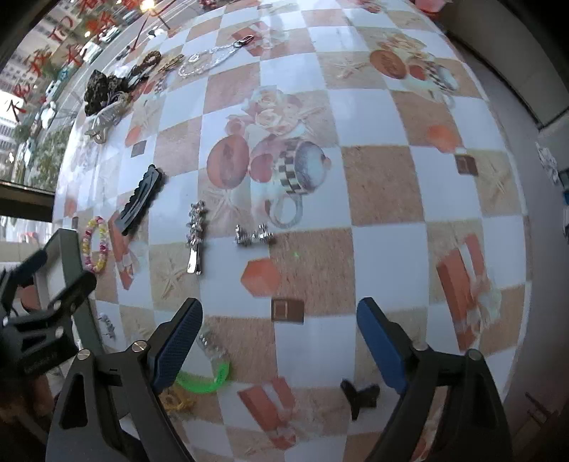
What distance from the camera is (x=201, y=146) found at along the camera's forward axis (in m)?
0.19

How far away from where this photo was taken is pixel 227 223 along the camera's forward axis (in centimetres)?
17.8

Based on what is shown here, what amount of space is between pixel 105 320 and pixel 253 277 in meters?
0.23

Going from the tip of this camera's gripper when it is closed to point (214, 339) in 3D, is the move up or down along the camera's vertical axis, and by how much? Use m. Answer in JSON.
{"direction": "down", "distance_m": 0.050}

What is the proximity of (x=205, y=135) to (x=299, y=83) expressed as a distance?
0.11 meters

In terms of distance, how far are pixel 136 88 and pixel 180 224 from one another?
27.4 cm

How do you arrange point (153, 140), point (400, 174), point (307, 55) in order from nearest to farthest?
1. point (400, 174)
2. point (307, 55)
3. point (153, 140)

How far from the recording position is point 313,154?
0.17 metres

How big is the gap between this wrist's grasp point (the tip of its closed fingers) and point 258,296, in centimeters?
4.5

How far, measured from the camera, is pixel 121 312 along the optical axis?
0.20m

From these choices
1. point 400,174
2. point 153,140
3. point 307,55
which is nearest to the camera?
point 400,174

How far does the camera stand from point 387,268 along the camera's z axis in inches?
5.91

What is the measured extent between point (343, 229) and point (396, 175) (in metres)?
0.06

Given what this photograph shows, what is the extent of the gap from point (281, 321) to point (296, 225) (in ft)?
0.25

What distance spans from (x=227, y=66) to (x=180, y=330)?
271mm

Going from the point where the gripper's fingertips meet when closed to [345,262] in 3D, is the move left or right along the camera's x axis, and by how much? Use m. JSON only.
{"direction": "right", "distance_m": 0.048}

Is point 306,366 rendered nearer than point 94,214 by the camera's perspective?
Yes

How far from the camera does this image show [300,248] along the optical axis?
165 millimetres

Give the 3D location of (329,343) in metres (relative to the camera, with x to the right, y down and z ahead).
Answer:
(0.039, 0.080, 0.156)

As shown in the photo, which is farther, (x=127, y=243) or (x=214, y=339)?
(x=127, y=243)

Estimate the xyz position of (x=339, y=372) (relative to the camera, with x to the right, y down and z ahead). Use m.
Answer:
(0.050, 0.107, 0.152)

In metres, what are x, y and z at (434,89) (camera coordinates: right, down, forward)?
(0.161, -0.160, 0.141)

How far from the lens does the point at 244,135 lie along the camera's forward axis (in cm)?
18.0

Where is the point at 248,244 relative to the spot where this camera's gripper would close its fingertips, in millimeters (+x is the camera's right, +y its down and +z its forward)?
(-26, -35, 45)

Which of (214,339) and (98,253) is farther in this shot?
(98,253)

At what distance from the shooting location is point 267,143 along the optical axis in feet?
0.57

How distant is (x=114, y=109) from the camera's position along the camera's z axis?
0.725 ft
